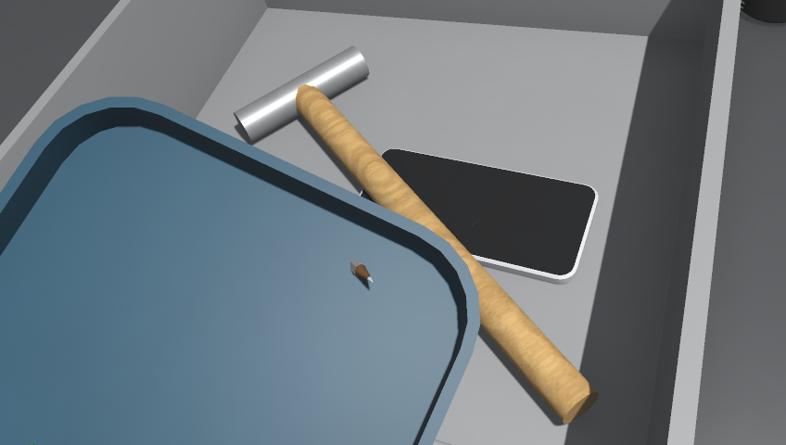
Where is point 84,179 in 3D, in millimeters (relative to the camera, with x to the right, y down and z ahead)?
(-159, -22, 360)

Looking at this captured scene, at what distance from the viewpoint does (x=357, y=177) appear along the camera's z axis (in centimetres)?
49.2

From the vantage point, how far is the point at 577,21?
1.830 ft

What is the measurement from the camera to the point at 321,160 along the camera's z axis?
531mm

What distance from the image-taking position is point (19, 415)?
0.326m

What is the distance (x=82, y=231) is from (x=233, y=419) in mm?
122

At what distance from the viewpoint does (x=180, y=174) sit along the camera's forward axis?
363 millimetres

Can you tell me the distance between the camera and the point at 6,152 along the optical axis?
0.419 metres

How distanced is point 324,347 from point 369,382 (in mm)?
27

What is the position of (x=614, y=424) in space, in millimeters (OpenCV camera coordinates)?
(120, 109, 378)

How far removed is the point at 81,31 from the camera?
2.288 ft

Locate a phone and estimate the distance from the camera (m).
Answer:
(503, 212), 0.463 m

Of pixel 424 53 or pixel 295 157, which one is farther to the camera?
pixel 424 53

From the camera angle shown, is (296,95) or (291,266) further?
(296,95)

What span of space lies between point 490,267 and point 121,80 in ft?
0.955

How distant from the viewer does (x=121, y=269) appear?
1.140ft

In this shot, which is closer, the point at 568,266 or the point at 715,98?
the point at 715,98

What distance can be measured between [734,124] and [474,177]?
185 mm
